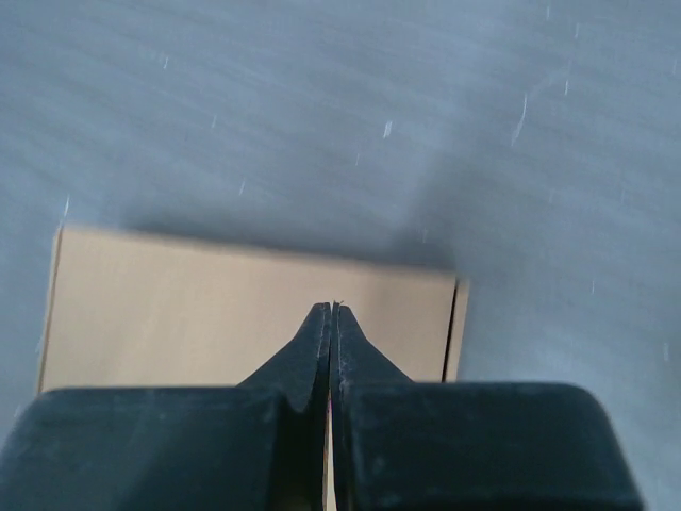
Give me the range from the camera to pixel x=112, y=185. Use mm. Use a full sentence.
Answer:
The camera is separated from pixel x=112, y=185 by 335mm.
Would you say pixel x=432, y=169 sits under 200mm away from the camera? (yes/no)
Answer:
No.
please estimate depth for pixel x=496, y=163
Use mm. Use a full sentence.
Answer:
Pixel x=496, y=163 has a depth from the camera of 264mm.
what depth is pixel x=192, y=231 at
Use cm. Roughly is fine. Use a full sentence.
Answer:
Pixel x=192, y=231 has a depth from the camera of 32cm.
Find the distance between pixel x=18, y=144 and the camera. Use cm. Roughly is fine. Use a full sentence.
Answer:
From the lens, pixel x=18, y=144 is about 36cm away.
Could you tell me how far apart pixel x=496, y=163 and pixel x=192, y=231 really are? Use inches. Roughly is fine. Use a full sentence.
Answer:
The direct distance between pixel x=496, y=163 and pixel x=192, y=231 works out to 9in.
